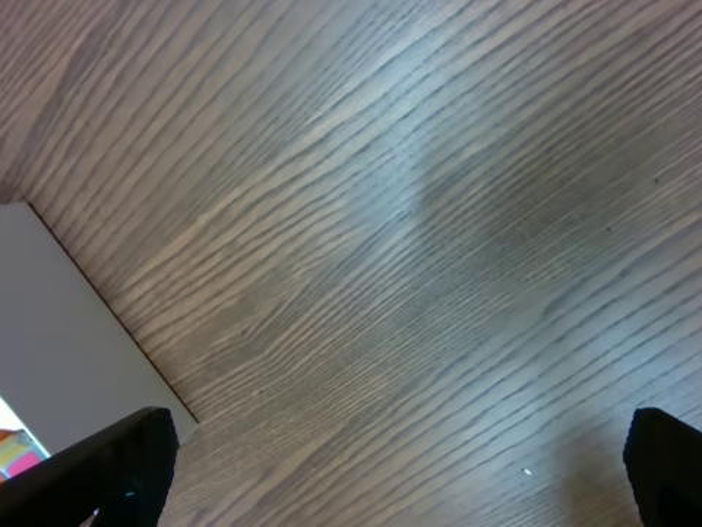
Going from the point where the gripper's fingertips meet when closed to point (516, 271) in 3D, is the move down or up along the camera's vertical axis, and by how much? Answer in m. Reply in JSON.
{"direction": "up", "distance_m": 0.030}

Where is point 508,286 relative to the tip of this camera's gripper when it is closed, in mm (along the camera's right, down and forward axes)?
(84, -21, 176)

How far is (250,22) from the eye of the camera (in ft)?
0.864

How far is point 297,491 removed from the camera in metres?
0.352

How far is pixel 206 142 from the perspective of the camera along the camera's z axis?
29.0 cm

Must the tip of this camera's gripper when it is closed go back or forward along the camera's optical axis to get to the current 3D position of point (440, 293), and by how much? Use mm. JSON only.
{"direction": "forward", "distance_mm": 187}

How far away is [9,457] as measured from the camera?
1.024 ft

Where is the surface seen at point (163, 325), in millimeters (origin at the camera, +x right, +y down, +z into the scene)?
(-127, 43, 337)

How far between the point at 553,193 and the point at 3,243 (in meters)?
0.323

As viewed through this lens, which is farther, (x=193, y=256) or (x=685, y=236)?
(x=193, y=256)

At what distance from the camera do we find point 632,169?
23.6cm

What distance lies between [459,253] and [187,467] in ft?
0.867

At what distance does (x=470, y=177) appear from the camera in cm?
25.8

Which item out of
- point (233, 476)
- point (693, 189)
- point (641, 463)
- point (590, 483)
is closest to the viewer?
point (641, 463)

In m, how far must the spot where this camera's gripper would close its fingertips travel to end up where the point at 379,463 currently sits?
0.256

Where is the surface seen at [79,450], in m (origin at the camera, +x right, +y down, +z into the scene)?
(-0.042, 0.029, 0.077)

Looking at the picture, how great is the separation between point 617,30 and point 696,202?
0.322ft

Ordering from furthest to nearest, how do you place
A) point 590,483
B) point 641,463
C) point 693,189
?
point 590,483 → point 693,189 → point 641,463

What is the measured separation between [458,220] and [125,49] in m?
0.217

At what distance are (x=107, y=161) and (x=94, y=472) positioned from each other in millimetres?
277

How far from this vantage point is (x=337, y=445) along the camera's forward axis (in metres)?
0.332

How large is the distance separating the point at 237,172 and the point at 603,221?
0.695 ft

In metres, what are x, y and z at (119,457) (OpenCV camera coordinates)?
(-0.038, 0.032, 0.082)

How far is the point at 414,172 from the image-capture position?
0.869ft

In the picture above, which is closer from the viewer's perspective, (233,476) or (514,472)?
(514,472)

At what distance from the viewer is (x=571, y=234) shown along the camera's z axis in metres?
0.254

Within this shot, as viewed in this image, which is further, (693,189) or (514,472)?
(514,472)
